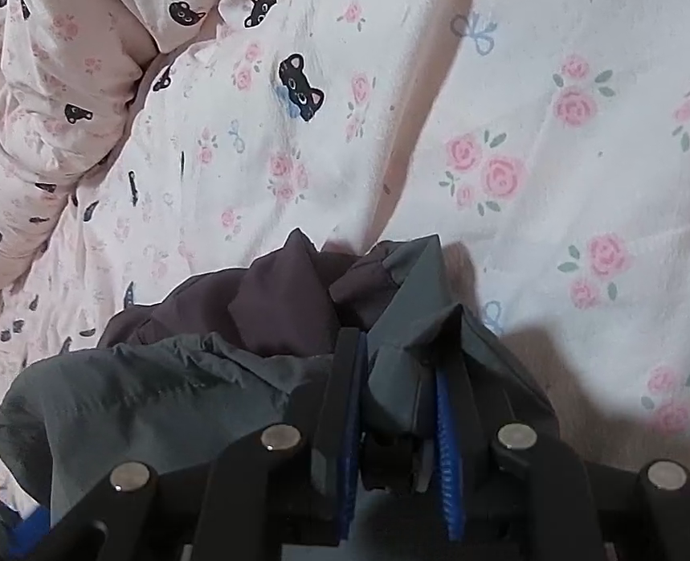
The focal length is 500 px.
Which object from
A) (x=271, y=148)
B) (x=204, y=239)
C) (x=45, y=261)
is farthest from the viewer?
(x=45, y=261)

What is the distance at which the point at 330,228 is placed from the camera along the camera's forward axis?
0.214 metres

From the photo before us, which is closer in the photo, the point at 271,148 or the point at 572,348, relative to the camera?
the point at 572,348

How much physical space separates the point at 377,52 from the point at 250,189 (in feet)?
0.380

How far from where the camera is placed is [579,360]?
12.7cm

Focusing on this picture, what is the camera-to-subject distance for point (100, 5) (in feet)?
1.162

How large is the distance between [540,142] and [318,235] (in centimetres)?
11.3

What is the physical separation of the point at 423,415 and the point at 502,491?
2.9 cm

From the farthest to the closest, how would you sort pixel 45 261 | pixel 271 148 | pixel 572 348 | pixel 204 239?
pixel 45 261
pixel 204 239
pixel 271 148
pixel 572 348

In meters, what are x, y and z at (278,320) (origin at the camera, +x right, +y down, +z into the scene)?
(-0.024, 0.015, 0.180)

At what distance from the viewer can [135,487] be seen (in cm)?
7.3

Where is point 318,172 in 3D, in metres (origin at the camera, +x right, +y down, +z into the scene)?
(-0.012, -0.048, 0.220)

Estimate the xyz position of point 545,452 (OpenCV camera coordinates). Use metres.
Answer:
(0.032, 0.030, 0.074)

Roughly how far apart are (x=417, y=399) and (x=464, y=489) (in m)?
0.030

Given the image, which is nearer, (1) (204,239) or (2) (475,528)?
(2) (475,528)

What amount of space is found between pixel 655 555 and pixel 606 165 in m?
0.105

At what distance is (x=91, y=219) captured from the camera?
0.522 metres

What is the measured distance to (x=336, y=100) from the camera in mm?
204

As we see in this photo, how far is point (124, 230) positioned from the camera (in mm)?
455

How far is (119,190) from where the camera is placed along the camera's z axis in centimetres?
47.8

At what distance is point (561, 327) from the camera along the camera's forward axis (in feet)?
0.433
